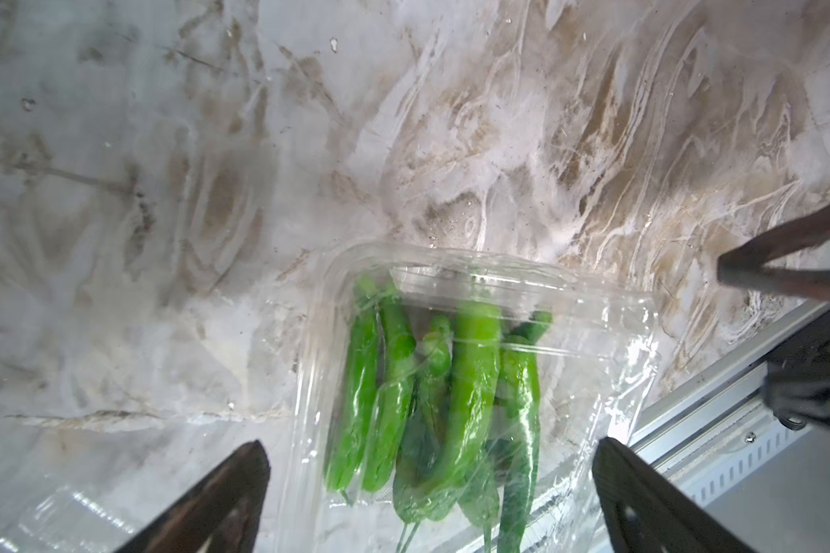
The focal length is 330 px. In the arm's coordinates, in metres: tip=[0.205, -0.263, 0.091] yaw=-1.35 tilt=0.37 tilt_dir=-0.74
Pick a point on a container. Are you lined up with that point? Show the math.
Container: at (596, 350)
Spot straight below the gripper: (393, 354)
Error right in the image ~ 0.134 m
Error up in the image ~ -0.030 m
Image right, in the arm's axes = (cos(yaw), sin(yaw)) = (cos(-1.35), sin(-1.35)) = (0.219, -0.976)
Image up, in the arm's axes = (-sin(yaw), cos(yaw)) = (0.976, 0.219)
Move = error right * image right + error up * image up = 0.134 * (0.219, -0.976) + (-0.030) * (0.976, 0.219) = (0.000, -0.137) m
Goal = tip + move = (0.205, -0.263) + (0.000, -0.137) = (0.205, -0.400) m
Distance to move = sqrt(0.000**2 + (-0.137)**2) = 0.137 m
Lined up (within 0.02 m)? 0.137 >= 0.02, so no
